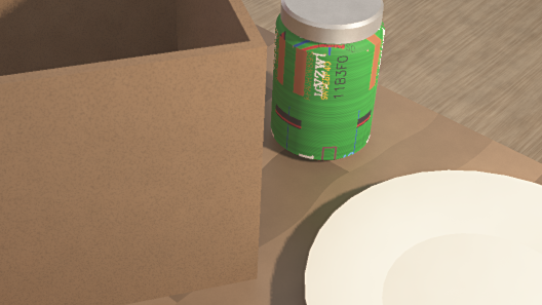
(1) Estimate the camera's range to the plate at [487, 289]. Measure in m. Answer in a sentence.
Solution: That's 0.522 metres.
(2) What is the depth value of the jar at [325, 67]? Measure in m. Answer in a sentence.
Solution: It's about 0.554 metres away.
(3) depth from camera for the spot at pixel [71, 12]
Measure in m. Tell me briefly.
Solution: Close to 0.586 metres.
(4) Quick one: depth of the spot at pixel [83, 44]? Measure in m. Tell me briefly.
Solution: 0.605 metres from the camera.
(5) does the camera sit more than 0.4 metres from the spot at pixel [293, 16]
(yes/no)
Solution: Yes
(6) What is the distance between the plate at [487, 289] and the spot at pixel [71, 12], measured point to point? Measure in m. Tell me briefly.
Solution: About 0.332 metres apart.
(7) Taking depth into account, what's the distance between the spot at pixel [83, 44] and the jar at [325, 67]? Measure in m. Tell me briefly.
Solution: About 0.181 metres, straight-line.
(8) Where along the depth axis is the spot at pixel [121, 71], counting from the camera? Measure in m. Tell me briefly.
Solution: 0.399 metres, roughly.
